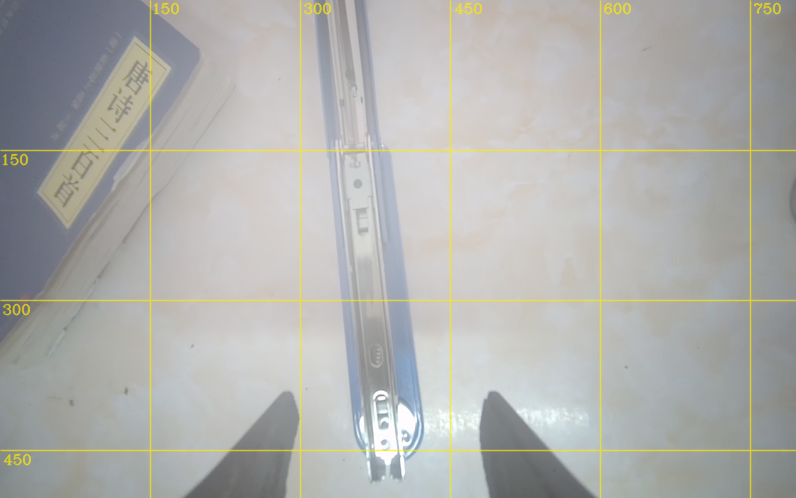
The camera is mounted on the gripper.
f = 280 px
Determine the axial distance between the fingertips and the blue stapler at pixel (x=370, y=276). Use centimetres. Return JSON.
{"result_cm": 4.4}
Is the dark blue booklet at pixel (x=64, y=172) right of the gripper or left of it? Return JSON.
{"result": "left"}
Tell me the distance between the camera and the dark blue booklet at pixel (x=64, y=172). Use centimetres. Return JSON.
{"result_cm": 14.2}
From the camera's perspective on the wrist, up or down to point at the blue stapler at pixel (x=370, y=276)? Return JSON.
{"result": "up"}
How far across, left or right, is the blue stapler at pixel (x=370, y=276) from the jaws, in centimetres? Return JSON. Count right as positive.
{"right_cm": -0.6}
